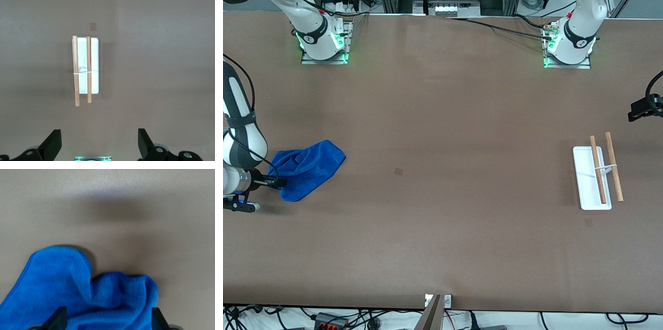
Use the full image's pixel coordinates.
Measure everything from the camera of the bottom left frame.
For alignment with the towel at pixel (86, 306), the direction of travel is left.
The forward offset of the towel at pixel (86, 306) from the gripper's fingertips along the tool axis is twenty-five millimetres.
